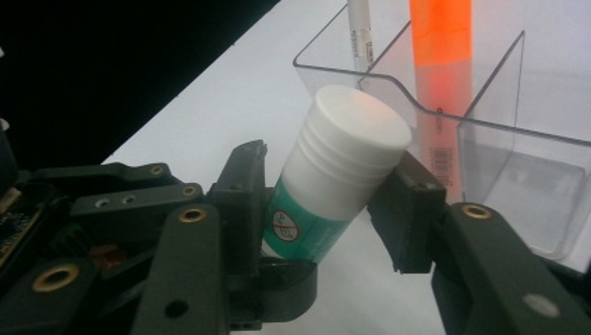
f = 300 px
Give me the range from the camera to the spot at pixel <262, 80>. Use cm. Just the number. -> 37.8
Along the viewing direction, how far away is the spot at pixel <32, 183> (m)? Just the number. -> 0.118
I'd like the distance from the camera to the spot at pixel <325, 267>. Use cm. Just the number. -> 19.0
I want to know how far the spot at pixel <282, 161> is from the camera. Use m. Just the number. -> 0.268
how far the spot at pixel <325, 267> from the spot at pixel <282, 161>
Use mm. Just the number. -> 108
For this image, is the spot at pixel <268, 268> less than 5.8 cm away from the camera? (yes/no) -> no
